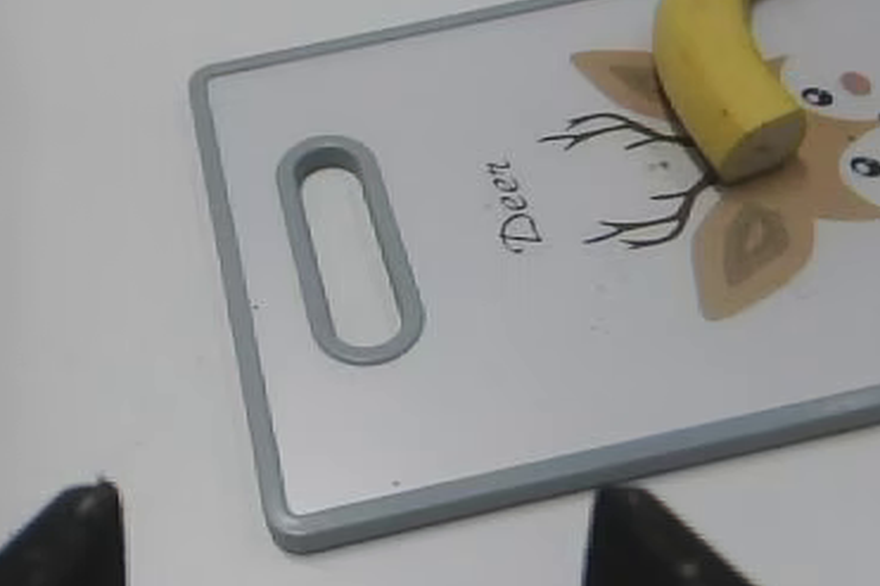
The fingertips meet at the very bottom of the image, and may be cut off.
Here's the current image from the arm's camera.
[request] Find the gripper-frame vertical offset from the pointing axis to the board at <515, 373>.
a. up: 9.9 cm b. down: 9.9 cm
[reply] b. down: 9.9 cm
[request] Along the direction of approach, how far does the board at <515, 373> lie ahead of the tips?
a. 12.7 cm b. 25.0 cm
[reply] b. 25.0 cm
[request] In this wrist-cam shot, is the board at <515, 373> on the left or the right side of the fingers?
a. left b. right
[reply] b. right
